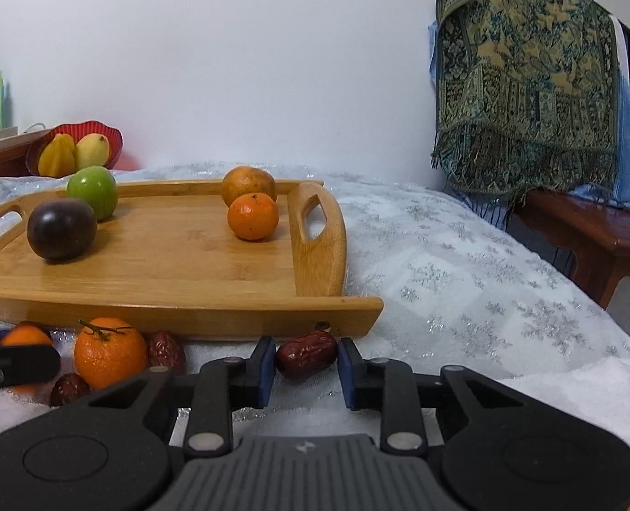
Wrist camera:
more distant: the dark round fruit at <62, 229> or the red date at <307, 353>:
The dark round fruit
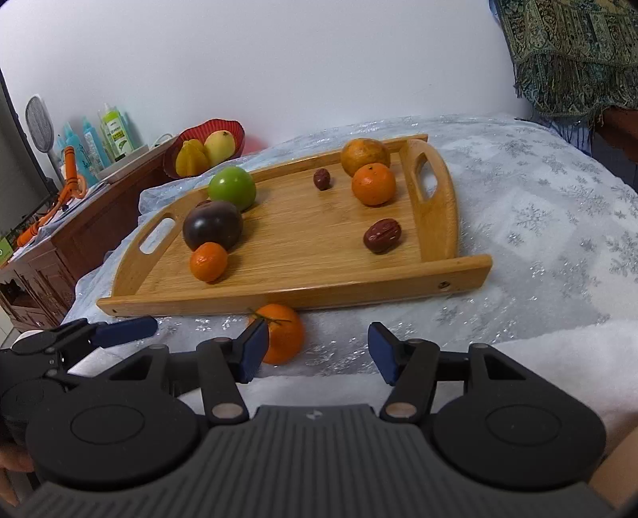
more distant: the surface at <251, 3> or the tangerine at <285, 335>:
The surface at <251, 3>
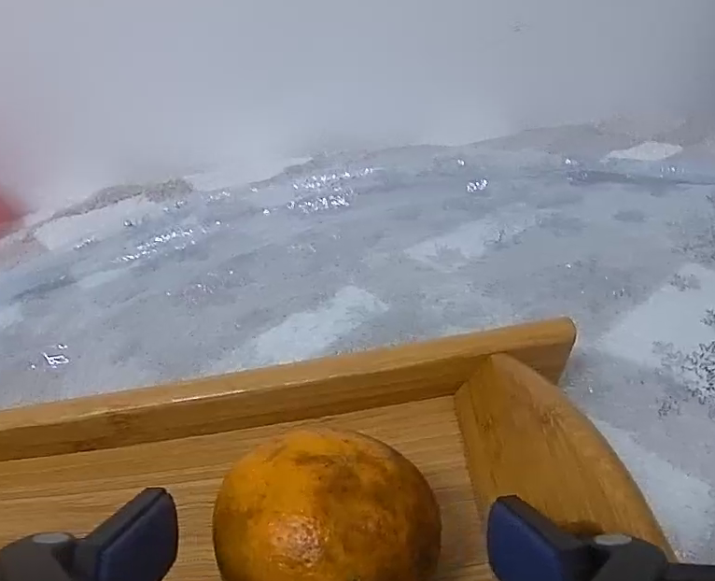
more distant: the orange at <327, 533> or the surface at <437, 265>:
The surface at <437, 265>
